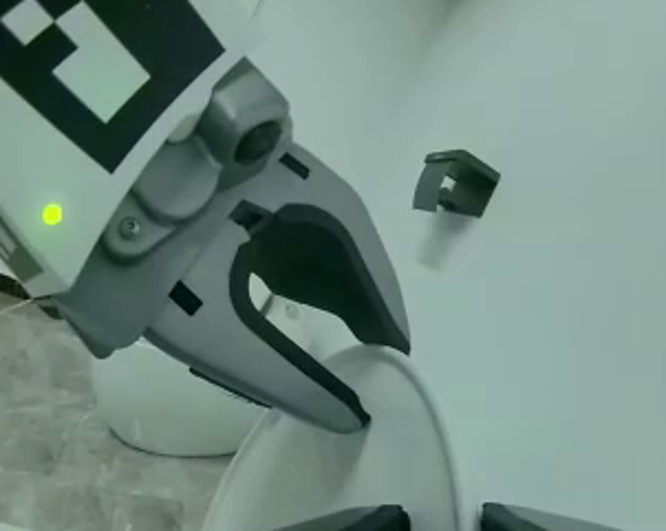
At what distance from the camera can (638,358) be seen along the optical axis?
245mm

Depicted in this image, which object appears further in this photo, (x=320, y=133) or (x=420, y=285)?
(x=320, y=133)

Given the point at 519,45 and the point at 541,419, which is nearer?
the point at 541,419

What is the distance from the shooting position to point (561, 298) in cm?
38.1

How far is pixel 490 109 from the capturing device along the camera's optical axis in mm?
782

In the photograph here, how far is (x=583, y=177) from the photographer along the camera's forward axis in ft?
1.387

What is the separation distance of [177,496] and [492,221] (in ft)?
3.617

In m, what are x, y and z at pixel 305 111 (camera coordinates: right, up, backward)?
(-0.148, 0.706, -1.594)

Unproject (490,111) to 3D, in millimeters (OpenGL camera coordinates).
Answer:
(365, 408, -776)

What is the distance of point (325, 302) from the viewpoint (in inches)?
7.76

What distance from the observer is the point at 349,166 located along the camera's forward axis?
1.657 metres

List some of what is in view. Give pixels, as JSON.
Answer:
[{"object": "thin lid", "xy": [428, 446]}]

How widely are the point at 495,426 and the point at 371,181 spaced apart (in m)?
1.246

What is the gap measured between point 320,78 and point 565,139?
1340mm

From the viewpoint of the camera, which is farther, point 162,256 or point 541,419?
point 541,419

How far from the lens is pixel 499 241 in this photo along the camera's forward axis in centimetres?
55.9

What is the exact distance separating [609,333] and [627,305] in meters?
0.041

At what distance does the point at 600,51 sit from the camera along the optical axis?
1.560 ft
